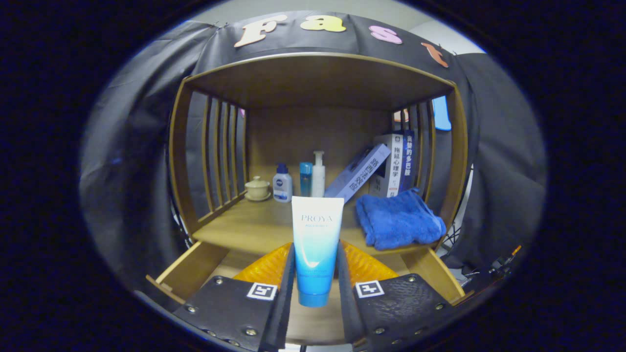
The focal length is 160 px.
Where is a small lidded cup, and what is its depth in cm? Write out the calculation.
Pixel: (257, 188)
Edges: (245, 189), (270, 188)
Apparent size = sqrt((270 - 245)^2 + (189 - 188)^2) = 25 px
True size ≈ 8.1 cm
Distance from the camera = focal length * true size / apparent size = 160 * 8.1 / 25 = 51.8 cm
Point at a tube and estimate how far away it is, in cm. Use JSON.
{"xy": [316, 244], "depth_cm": 12.0}
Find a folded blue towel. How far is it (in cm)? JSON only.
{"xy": [398, 220], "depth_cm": 26.7}
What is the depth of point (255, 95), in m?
0.370
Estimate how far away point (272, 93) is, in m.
0.368
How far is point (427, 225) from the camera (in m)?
0.239
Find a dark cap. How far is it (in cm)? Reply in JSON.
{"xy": [281, 168], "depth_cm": 48.3}
